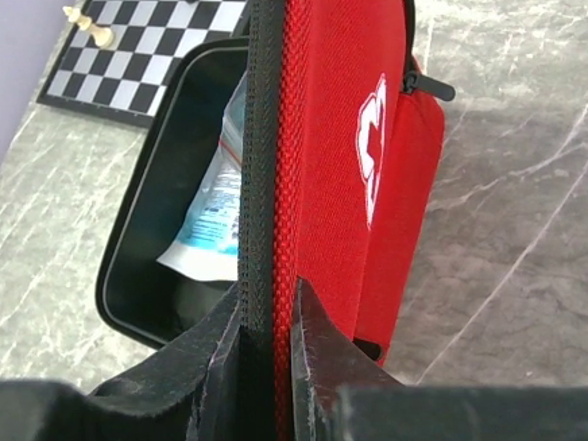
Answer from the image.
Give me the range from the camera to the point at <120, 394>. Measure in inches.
2.8 inches
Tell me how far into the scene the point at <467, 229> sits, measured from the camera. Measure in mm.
378 millimeters
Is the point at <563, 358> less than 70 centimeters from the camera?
yes
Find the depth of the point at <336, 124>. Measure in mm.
152 millimeters
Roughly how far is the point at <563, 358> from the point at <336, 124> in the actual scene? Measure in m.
0.256 meters
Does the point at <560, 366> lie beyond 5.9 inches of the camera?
yes
